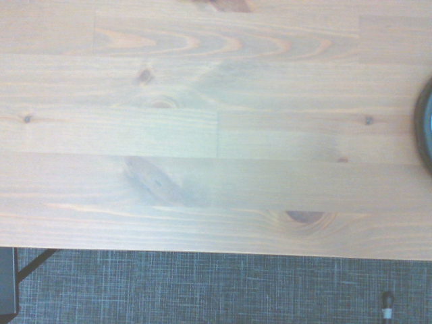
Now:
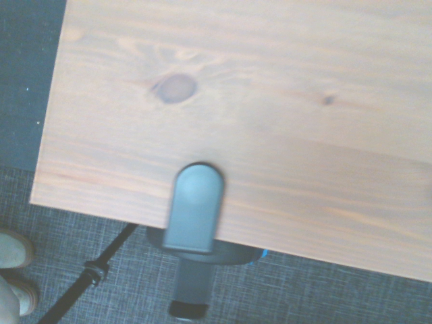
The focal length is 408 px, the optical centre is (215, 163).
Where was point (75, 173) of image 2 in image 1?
out of view
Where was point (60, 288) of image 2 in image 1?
out of view
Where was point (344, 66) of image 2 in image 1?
[34, 92]
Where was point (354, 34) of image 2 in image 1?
[37, 67]
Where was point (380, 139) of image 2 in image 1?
[72, 143]
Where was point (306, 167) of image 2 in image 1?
[21, 173]
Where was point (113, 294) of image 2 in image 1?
out of view
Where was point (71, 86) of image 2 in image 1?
out of view
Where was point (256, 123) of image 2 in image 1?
out of view
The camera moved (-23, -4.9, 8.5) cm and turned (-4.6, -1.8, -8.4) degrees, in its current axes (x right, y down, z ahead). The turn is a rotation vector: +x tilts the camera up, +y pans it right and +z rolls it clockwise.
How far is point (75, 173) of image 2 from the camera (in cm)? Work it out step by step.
In image 1: out of view, so can't triangulate
Depth by eye ≈ 31.0 cm
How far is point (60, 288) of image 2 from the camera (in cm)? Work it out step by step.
In image 1: out of view, so can't triangulate
Depth by eye ≈ 115.0 cm
